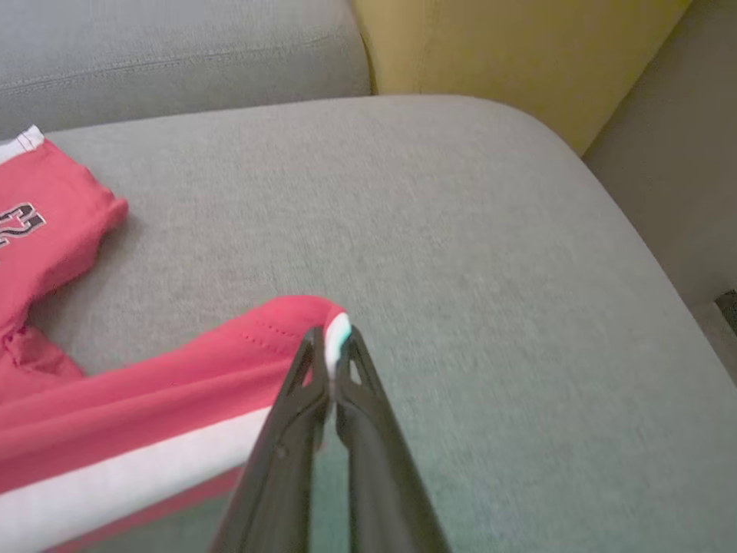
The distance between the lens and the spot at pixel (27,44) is 14.2 inches.
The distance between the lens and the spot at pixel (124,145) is 10.0 inches.
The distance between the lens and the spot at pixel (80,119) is 15.4 inches.
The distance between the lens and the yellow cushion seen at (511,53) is 16.5 inches.
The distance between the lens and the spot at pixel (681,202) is 19.3 inches.
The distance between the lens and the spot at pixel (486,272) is 8.9 inches.
